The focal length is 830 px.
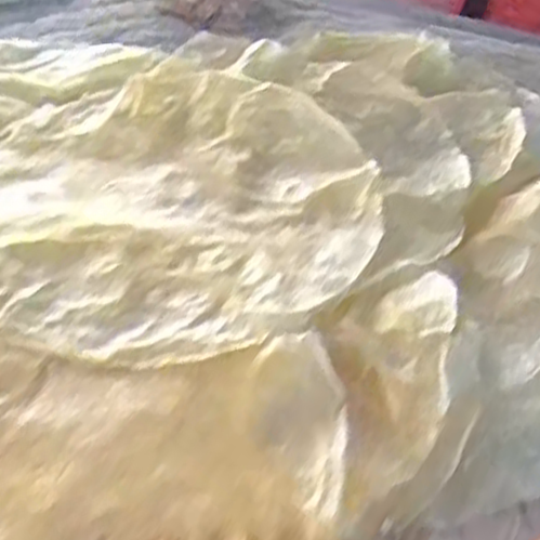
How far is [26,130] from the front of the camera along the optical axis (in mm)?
756

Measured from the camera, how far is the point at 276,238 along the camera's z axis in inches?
26.41

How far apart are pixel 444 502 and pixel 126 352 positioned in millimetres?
239

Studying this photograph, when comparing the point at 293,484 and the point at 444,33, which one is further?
the point at 444,33

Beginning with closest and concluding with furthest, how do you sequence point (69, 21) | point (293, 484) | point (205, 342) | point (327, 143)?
point (293, 484)
point (205, 342)
point (327, 143)
point (69, 21)

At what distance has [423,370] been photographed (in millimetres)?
584

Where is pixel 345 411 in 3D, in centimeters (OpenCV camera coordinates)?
(5.0, 9.5, 56.5)

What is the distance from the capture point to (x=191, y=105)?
794mm

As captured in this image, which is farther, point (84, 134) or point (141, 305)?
point (84, 134)

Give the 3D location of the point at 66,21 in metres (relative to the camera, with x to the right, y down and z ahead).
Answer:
(-0.231, -0.283, 0.933)

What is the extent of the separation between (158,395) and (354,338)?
0.14m

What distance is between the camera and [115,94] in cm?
80.4

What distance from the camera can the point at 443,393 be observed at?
0.57 m

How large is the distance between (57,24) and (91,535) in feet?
2.04

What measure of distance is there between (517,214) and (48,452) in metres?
0.42

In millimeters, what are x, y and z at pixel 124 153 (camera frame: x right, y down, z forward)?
(-135, -109, 770)

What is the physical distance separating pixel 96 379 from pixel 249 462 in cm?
12.5

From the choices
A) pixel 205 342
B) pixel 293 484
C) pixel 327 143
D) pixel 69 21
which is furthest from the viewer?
pixel 69 21

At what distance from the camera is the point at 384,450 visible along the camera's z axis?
21.85 inches

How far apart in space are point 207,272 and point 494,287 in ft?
0.73

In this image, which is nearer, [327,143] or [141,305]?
[141,305]

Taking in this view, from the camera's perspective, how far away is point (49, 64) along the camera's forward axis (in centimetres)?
85.9

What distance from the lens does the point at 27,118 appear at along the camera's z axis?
768 mm
